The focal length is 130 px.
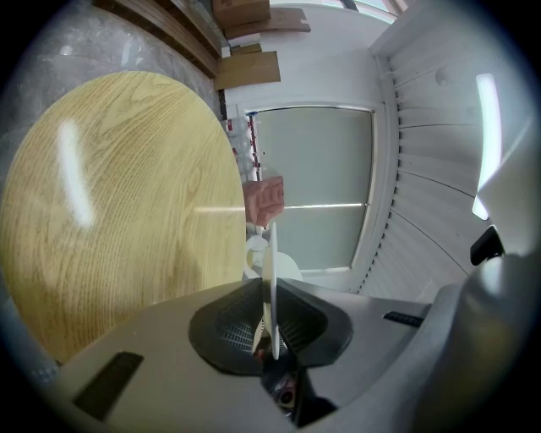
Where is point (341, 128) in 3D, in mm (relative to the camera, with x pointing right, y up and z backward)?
(1216, 1472, -1686)

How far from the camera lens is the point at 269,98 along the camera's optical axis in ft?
4.900

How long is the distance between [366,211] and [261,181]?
2110 mm

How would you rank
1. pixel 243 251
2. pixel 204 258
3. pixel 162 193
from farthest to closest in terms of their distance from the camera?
pixel 243 251 → pixel 204 258 → pixel 162 193

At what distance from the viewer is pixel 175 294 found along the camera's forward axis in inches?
5.90

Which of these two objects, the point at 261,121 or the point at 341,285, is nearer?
the point at 261,121

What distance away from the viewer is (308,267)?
289.7 centimetres

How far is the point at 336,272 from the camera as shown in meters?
2.769

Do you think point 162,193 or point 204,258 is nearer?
point 162,193

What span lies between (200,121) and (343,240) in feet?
9.829

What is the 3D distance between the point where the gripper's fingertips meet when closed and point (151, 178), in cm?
18.7

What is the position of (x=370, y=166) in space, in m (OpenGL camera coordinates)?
(1.874, 0.927, -1.859)

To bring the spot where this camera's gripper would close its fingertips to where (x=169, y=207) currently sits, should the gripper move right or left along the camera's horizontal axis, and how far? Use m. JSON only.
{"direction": "left", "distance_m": 0.150}

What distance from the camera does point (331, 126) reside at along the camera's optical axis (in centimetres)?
169.8

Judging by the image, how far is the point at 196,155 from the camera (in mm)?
218

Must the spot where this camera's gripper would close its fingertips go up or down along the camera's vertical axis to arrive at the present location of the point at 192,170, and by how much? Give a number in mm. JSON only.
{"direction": "up", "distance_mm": 140}

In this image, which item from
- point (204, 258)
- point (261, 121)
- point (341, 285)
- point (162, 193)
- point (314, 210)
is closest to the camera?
point (162, 193)

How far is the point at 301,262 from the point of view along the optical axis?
112.42 inches

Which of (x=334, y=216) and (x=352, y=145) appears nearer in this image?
(x=352, y=145)

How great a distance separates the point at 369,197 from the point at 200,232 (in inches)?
109.31

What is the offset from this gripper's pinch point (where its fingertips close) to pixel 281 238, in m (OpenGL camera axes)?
(0.276, -0.402, -2.516)

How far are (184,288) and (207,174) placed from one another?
23.0 cm

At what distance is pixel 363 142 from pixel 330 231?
1788mm

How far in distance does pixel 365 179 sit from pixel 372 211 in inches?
24.96

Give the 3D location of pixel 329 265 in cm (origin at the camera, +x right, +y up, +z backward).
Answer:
(149.9, -116.7, -281.6)

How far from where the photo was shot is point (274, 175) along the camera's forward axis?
2.112 m

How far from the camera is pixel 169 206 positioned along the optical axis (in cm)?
15.9
